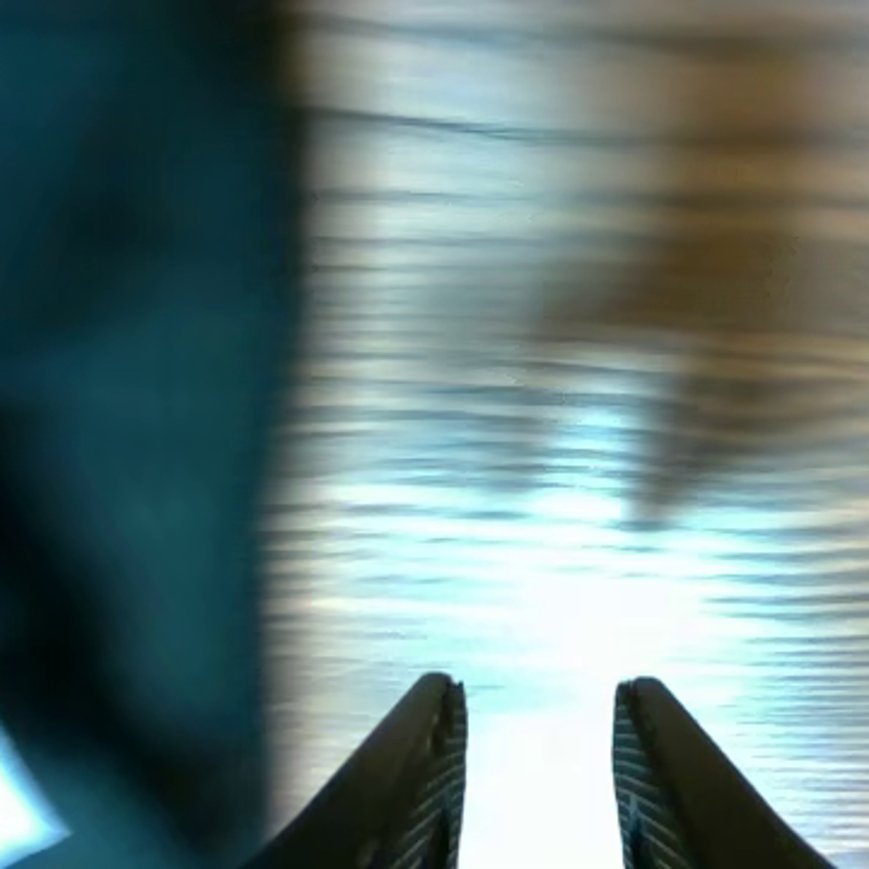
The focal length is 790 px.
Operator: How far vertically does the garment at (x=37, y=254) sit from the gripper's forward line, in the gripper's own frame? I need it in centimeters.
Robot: Moving 5.0cm up aligns it.
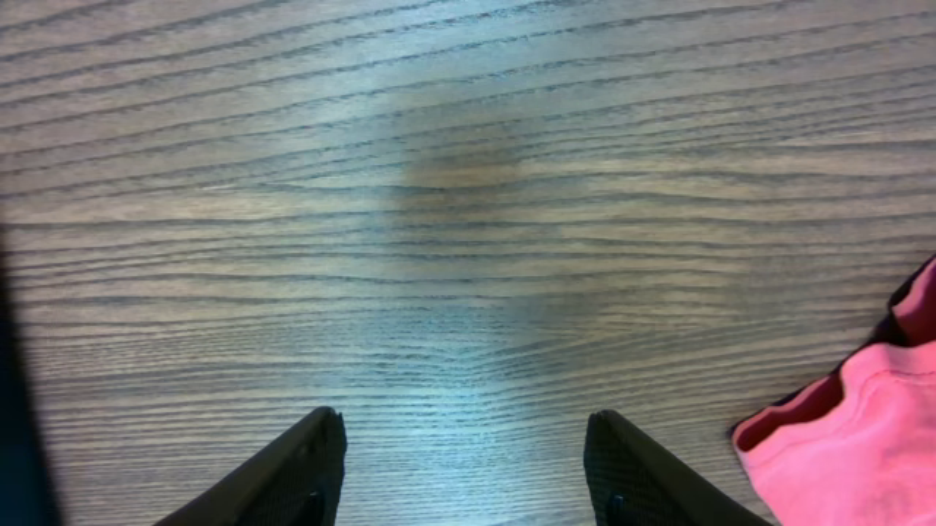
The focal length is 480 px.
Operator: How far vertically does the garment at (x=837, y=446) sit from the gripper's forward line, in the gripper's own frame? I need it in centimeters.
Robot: Moving 8.3cm down aligns it.
